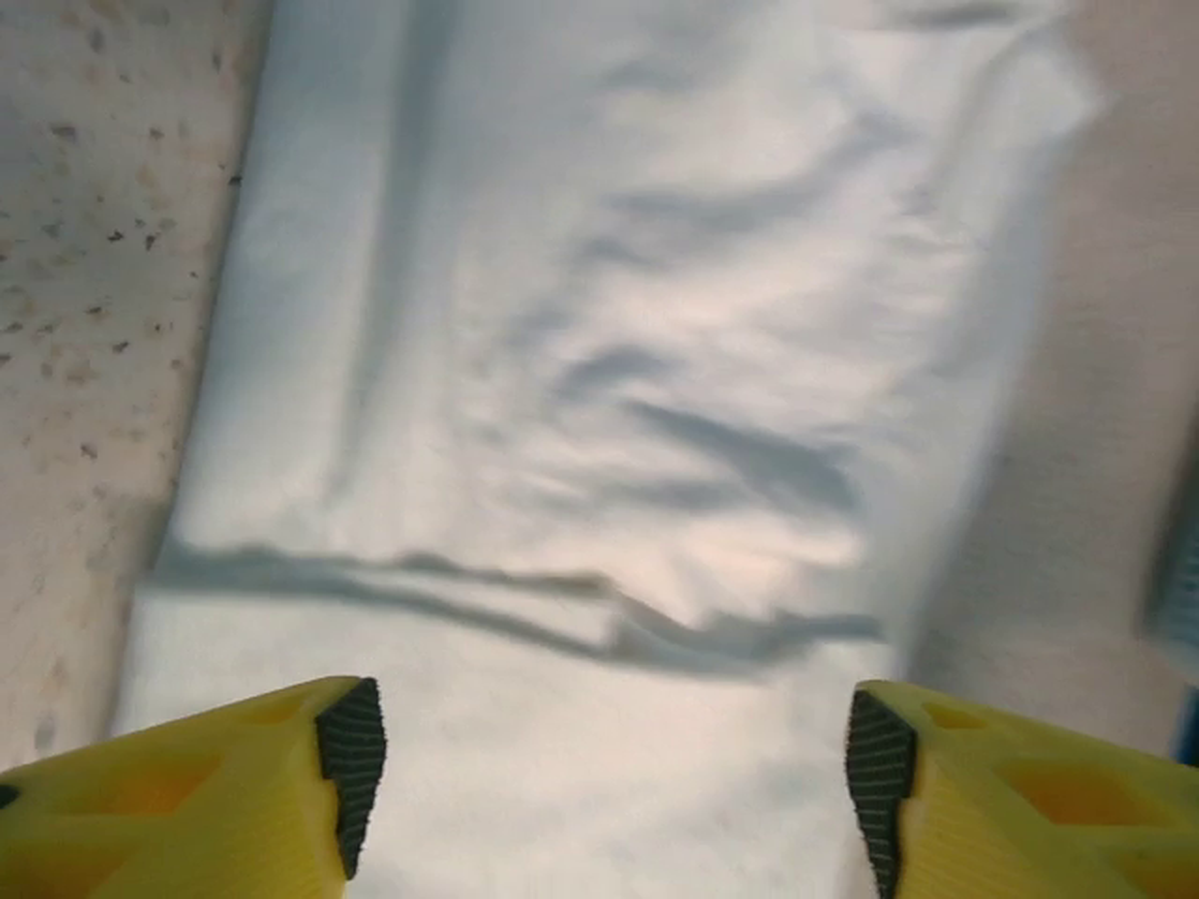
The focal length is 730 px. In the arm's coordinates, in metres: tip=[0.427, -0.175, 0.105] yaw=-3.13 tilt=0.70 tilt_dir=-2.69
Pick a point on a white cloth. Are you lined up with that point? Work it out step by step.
White cloth: pixel (626, 309)
Going straight down, the gripper lands at: (373, 544)
Offset right in the picture ~ 0.069 m
Offset up in the picture ~ 0.051 m
Picture right, in the arm's axes = (cos(yaw), sin(yaw)) = (cos(-3.13), sin(-3.13)) = (-1.000, -0.012)
Picture up, in the arm's axes = (-sin(yaw), cos(yaw)) = (0.012, -1.000)
Move = offset right * picture right + offset up * picture up = 0.069 * (-1.000, -0.012) + 0.051 * (0.012, -1.000) = (-0.068, -0.052) m
Goal = tip + move = (0.427, -0.175) + (-0.068, -0.052) = (0.359, -0.227) m
Distance to move = sqrt((-0.068)**2 + (-0.052)**2) = 0.086 m
Lined up (within 0.02 m)? 0.086 >= 0.02, so no
